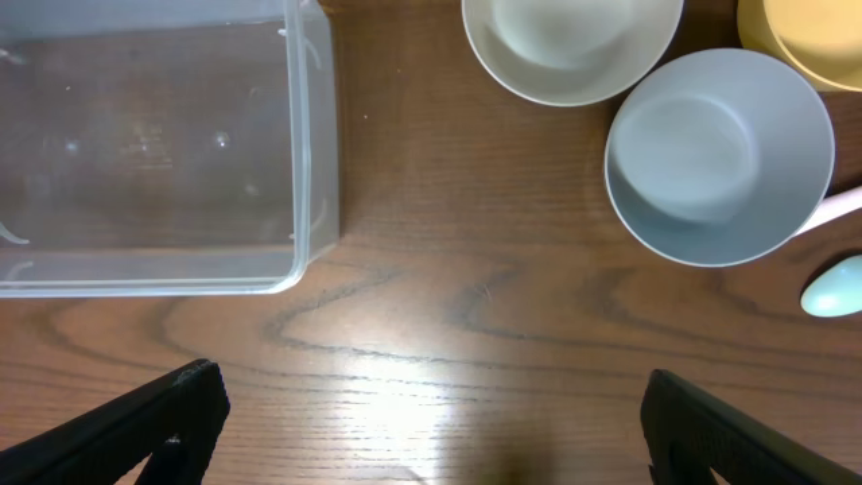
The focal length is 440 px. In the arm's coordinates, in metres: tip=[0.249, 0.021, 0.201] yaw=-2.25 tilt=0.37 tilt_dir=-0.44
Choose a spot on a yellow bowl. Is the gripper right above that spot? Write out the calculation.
Yellow bowl: pixel (803, 31)
Spot straight below the gripper: (456, 267)
Offset right in the picture ≈ 0.213 m
Offset up in the picture ≈ 0.152 m
Picture right, in the arm's axes = (cos(yaw), sin(yaw)) = (cos(-2.25), sin(-2.25)) = (-0.628, -0.778)
Picture up, in the arm's axes = (-sin(yaw), cos(yaw)) = (0.778, -0.628)
Move = offset right * picture right + offset up * picture up = 0.213 * (-0.628, -0.778) + 0.152 * (0.778, -0.628) = (-0.016, -0.261) m
Goal = tip + move = (0.249, 0.021) + (-0.016, -0.261) = (0.233, -0.240) m
Distance to move = sqrt((-0.016)^2 + (-0.261)^2) = 0.261 m
Lined up (within 0.02 m)? 0.261 >= 0.02, so no
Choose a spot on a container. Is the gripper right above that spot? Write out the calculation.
Container: pixel (169, 136)
Spot straight below the gripper: (456, 267)
Offset right in the picture ≈ -0.210 m
Offset up in the picture ≈ 0.094 m
Picture right, in the arm's axes = (cos(yaw), sin(yaw)) = (cos(-2.25), sin(-2.25)) = (-0.628, -0.778)
Picture up, in the arm's axes = (-sin(yaw), cos(yaw)) = (0.778, -0.628)
Move = offset right * picture right + offset up * picture up = -0.210 * (-0.628, -0.778) + 0.094 * (0.778, -0.628) = (0.205, 0.104) m
Goal = tip + move = (0.249, 0.021) + (0.205, 0.104) = (0.454, 0.125) m
Distance to move = sqrt(0.205^2 + 0.104^2) = 0.230 m
Lined up (within 0.02 m)? 0.230 >= 0.02, so no
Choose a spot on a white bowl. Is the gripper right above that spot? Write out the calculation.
White bowl: pixel (567, 51)
Spot straight below the gripper: (456, 267)
Offset right in the picture ≈ 0.071 m
Offset up in the picture ≈ 0.145 m
Picture right, in the arm's axes = (cos(yaw), sin(yaw)) = (cos(-2.25), sin(-2.25)) = (-0.628, -0.778)
Picture up, in the arm's axes = (-sin(yaw), cos(yaw)) = (0.778, -0.628)
Move = offset right * picture right + offset up * picture up = 0.071 * (-0.628, -0.778) + 0.145 * (0.778, -0.628) = (0.068, -0.146) m
Goal = tip + move = (0.249, 0.021) + (0.068, -0.146) = (0.317, -0.125) m
Distance to move = sqrt(0.068^2 + (-0.146)^2) = 0.161 m
Lined up (within 0.02 m)? 0.161 >= 0.02, so no
